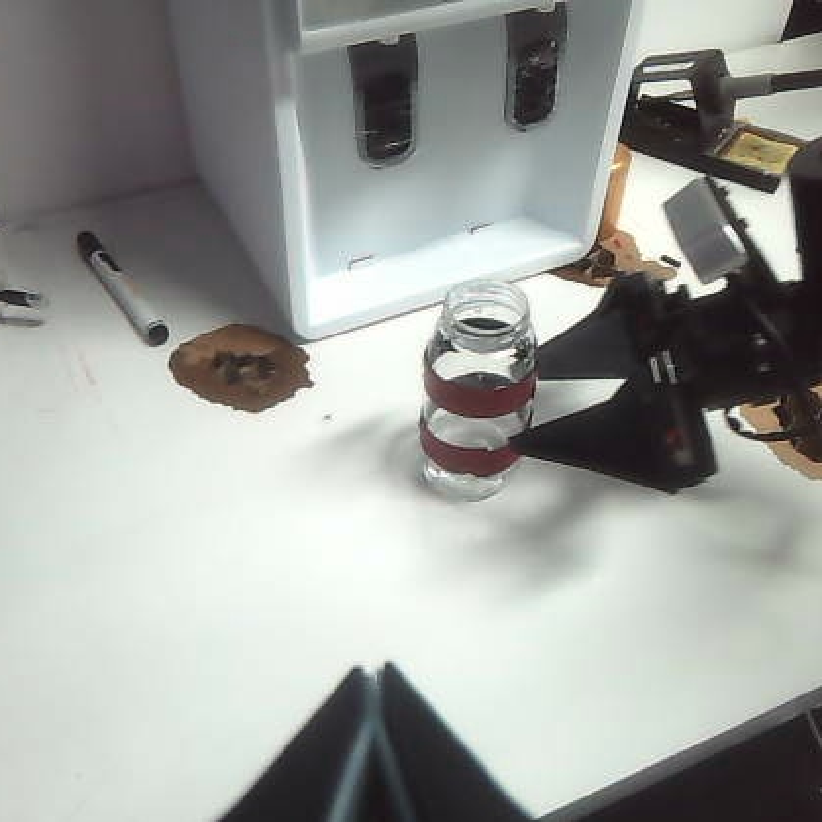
Tell me if the bottle is wider than 0.1 m. Reply YES or NO.
NO
Check which of the marker and the bottle is farther from the camera. Answer in a sentence.
In this photo, of the marker and the bottle, the more distant one is the marker.
distance the bottle at (x=481, y=352) and the marker at (x=124, y=293)
(Unit: m) Answer in a sentence.
A straight line from the bottle at (x=481, y=352) to the marker at (x=124, y=293) would be 0.335 m long.
